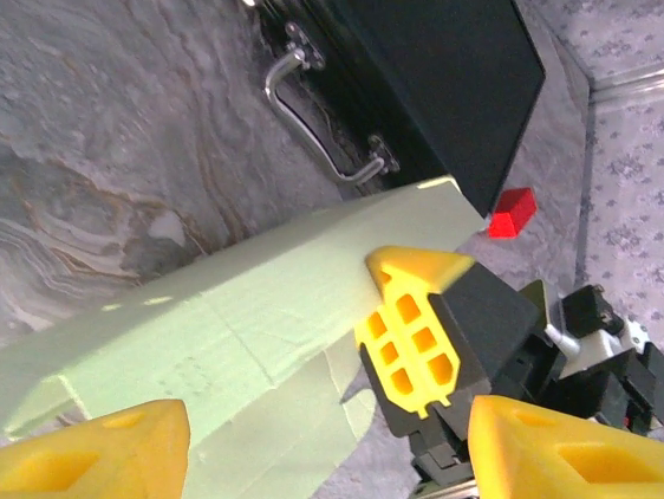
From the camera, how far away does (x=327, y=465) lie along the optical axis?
33.2 cm

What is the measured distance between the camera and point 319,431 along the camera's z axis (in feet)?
1.074

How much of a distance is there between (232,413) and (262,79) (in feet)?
0.791

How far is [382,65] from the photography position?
29.4 cm

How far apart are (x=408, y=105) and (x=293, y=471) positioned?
25.7 cm

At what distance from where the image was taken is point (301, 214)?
328 millimetres

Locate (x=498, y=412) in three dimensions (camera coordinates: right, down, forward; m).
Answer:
(0.029, 0.028, 0.080)

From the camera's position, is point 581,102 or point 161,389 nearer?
point 161,389

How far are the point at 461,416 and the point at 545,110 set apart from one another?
558 millimetres

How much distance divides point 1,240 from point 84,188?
4.5 cm

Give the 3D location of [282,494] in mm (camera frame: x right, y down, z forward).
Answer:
(-33, 162, 304)

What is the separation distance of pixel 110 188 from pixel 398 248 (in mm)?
156

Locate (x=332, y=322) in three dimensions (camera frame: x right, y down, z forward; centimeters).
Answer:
(0.0, 2.5, 16.1)

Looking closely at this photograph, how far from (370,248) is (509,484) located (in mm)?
127

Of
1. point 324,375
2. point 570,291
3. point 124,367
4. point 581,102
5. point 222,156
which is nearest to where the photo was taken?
point 124,367

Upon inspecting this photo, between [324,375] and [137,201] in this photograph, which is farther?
[324,375]

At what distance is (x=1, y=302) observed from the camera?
0.207m

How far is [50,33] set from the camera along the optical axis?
8.76 inches

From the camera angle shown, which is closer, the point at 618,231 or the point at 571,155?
the point at 571,155

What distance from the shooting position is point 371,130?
33.4 cm

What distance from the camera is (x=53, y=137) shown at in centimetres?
22.3

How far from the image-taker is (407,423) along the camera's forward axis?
6.83 inches

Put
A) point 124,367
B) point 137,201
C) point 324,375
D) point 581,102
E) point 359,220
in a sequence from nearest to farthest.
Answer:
point 124,367 → point 359,220 → point 137,201 → point 324,375 → point 581,102
